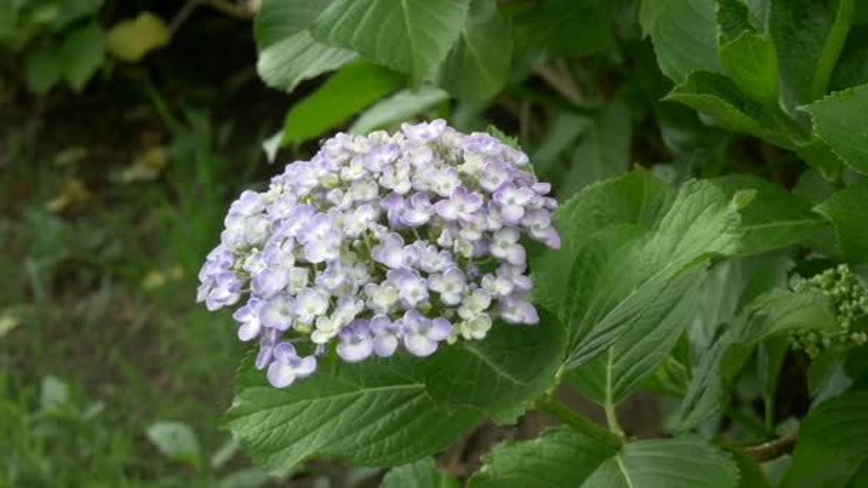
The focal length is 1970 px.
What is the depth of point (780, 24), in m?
0.829
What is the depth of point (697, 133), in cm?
109.4
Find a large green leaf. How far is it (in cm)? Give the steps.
Pixel: (394, 400)
Opposite edges: (234, 437), (560, 360)
Size in pixels = √((560 − 234)² + (437 − 360)²) = 335 px
True size ≈ 13.1 cm
Depth = focal length × true size ÷ size in pixels = 1970 × 13.1 ÷ 335 = 77.0 cm
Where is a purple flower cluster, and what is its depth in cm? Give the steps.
Pixel: (380, 248)
Opposite edges: (197, 297), (554, 200)
Size in pixels = √((554 − 197)² + (297 − 200)²) = 370 px
True size ≈ 13.4 cm
Depth = focal length × true size ÷ size in pixels = 1970 × 13.4 ÷ 370 = 71.3 cm
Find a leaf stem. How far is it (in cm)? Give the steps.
Pixel: (578, 421)
Opposite edges: (538, 400), (621, 444)
Size in pixels = √((621 − 538)² + (444 − 400)²) = 94 px
True size ≈ 3.8 cm
Depth = focal length × true size ÷ size in pixels = 1970 × 3.8 ÷ 94 = 79.6 cm
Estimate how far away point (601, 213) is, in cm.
82.2
